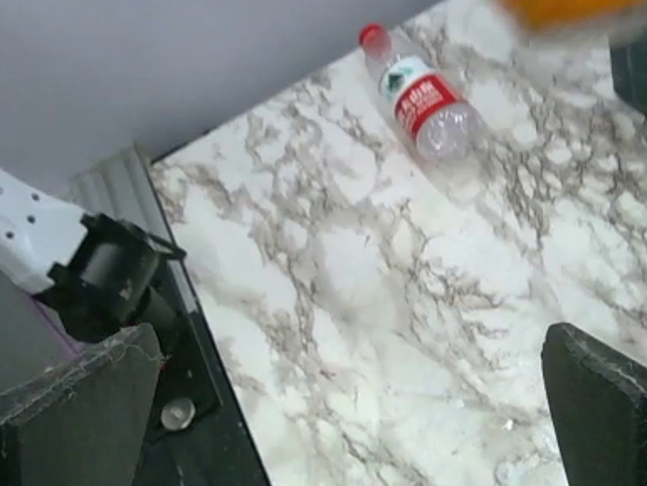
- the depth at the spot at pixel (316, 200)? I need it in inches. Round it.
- Looks like 26 in.
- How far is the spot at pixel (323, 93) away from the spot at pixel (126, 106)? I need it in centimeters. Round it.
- approx 23 cm
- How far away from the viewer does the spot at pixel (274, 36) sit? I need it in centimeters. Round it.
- It's roughly 79 cm from the lens.
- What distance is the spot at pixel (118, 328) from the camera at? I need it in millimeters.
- Roughly 529 mm from the viewpoint.
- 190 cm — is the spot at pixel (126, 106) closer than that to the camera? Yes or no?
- Yes
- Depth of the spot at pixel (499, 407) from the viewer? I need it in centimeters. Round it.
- I'd estimate 48 cm.
